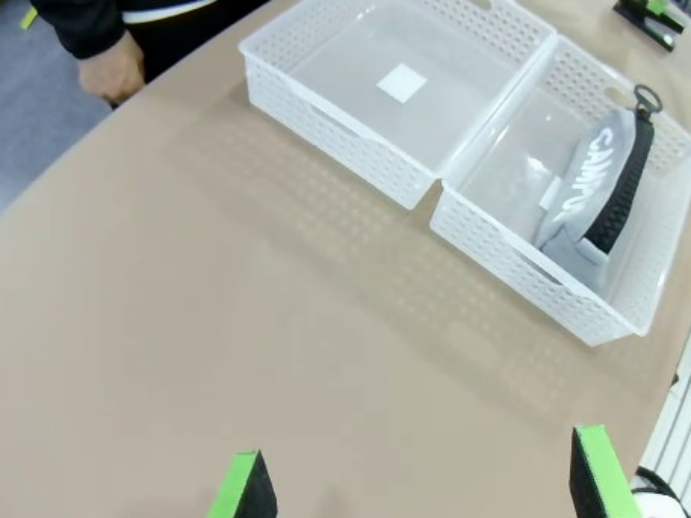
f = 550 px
Figure out whether the spot at pixel (458, 236) or the spot at pixel (88, 49) is nearer the camera. Use a full sentence.
=> Looking at the spot at pixel (88, 49) and the spot at pixel (458, 236), the camera sits closer to the spot at pixel (458, 236).
depth of the baskets at (336, 115)
Report lengths in inches. Use a full sentence.
=> The distance from the camera to the baskets at (336, 115) is 17.4 in.
which is nearer, the spot at pixel (46, 183) or the spot at pixel (625, 30)
Use a full sentence.
=> Of the spot at pixel (46, 183) and the spot at pixel (625, 30), the one in front from the camera's view is the spot at pixel (46, 183).
Estimate the camera's range to the pouch at (604, 183). Report lengths in inches. Use a full sentence.
=> Seen from the camera, the pouch at (604, 183) lies at a depth of 18.5 in.
Camera-to-spot at pixel (514, 251) range? Report lengths in inches. Use a full sentence.
=> By my estimate, the spot at pixel (514, 251) is 17.2 in from the camera.
At what distance from the camera does the spot at pixel (590, 337) appear? Report lengths in inches. Use a full sentence.
=> Looking through the camera, the spot at pixel (590, 337) is about 18.2 in away.
What is the Euclidean distance between the baskets at (336, 115) and the pouch at (604, 183)? Report lengths in inches. Use a full sentence.
=> The real-world distance between the baskets at (336, 115) and the pouch at (604, 183) is approximately 10.0 in.
